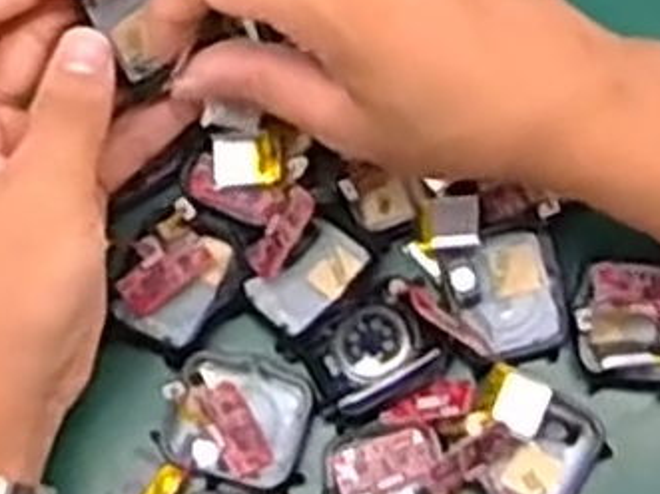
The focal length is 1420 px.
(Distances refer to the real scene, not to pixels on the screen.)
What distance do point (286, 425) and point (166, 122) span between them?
101 millimetres

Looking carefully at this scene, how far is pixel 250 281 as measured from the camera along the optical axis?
1.517ft

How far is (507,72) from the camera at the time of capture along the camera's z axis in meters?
0.390

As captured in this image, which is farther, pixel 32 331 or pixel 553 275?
pixel 553 275

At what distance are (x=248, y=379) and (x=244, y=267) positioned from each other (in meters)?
0.035

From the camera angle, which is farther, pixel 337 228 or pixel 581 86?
pixel 337 228

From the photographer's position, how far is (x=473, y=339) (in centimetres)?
44.6

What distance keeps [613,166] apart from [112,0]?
15.6cm

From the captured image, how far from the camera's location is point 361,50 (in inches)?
14.92

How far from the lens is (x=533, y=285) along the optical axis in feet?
1.500

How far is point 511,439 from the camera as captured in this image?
437 millimetres

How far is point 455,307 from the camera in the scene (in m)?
0.455

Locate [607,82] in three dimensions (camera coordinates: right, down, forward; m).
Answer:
(0.079, -0.047, 0.397)

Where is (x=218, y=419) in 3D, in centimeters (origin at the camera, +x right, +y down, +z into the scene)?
(-3.4, 5.3, 44.4)

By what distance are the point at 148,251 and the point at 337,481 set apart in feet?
0.310

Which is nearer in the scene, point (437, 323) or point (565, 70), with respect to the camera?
point (565, 70)

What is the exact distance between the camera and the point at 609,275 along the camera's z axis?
44.9 cm

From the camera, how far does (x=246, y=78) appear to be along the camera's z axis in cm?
41.2

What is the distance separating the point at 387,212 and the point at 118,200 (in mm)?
87

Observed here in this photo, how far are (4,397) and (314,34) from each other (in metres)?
0.129

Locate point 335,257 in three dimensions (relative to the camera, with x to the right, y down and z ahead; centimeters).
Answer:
(0.2, 0.3, 46.2)
